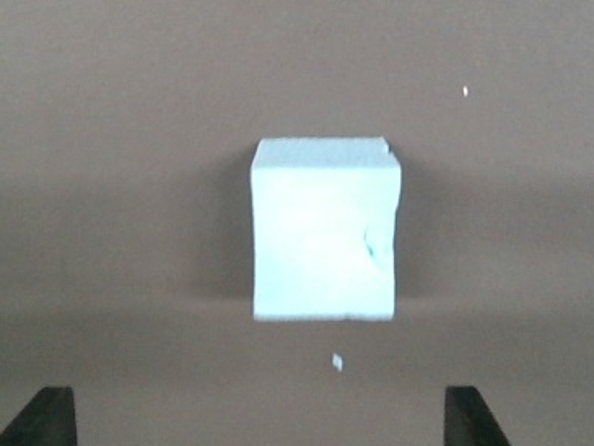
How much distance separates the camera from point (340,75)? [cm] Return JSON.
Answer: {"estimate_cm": 28.6}
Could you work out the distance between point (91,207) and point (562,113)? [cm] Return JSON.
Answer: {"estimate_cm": 22.8}
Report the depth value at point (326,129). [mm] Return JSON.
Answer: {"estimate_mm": 294}
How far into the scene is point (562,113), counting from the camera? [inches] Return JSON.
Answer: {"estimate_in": 11.5}
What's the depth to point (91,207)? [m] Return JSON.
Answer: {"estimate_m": 0.304}
